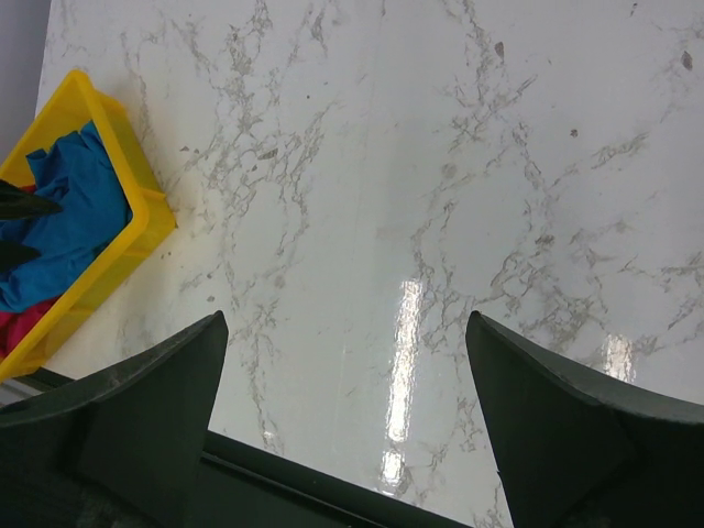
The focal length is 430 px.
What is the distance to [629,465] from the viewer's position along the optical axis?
64 millimetres

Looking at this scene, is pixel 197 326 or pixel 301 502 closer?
pixel 197 326

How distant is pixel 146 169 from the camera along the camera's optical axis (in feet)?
1.708

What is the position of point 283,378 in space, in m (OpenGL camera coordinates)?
(-0.065, -0.112, -0.422)

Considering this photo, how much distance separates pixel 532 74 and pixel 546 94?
0.020m

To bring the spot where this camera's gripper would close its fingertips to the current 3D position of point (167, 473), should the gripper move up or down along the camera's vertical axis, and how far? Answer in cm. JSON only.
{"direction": "down", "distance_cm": 2.9}

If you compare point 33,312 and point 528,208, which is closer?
point 528,208

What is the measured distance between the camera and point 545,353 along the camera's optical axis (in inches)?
4.18

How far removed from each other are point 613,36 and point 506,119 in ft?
0.298

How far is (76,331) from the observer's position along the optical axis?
57.6 cm

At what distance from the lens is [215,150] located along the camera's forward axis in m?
0.486

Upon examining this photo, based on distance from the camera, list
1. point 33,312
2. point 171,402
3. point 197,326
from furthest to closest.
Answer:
point 33,312 > point 197,326 > point 171,402

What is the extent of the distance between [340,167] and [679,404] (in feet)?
1.186

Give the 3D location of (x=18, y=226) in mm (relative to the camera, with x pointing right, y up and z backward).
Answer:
(-412, 48, -528)

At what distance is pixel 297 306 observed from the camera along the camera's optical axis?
420mm

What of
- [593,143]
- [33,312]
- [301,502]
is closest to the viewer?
[593,143]

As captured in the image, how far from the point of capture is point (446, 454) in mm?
346

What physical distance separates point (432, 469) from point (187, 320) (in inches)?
11.97

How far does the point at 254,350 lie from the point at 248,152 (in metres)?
0.211

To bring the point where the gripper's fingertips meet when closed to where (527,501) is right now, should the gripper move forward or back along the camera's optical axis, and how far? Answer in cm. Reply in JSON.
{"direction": "back", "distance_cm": 4.8}

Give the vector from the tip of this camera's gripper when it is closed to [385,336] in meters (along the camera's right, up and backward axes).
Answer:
(0.033, -0.041, -0.228)

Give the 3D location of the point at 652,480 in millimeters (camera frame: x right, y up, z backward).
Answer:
(42, -30, -59)

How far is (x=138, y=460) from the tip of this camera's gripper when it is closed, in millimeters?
76

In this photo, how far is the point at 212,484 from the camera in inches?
17.63

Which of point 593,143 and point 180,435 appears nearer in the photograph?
point 180,435

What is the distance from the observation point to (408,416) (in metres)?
0.362
